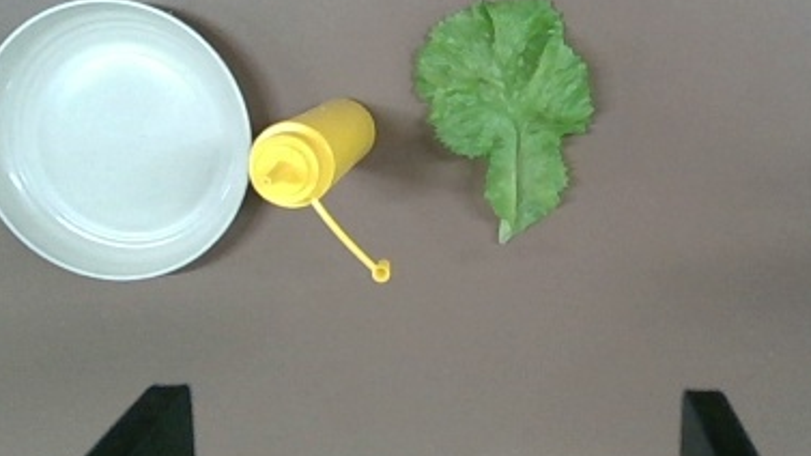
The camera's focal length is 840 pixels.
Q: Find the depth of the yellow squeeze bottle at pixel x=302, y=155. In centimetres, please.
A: Roughly 44.4 cm.
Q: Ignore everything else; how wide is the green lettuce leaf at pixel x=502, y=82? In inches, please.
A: Roughly 4.2 in.
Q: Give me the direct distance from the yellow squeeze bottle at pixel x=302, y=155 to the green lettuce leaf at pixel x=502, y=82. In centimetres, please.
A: Roughly 17.0 cm.
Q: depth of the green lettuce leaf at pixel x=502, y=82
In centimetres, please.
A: Roughly 56.9 cm.
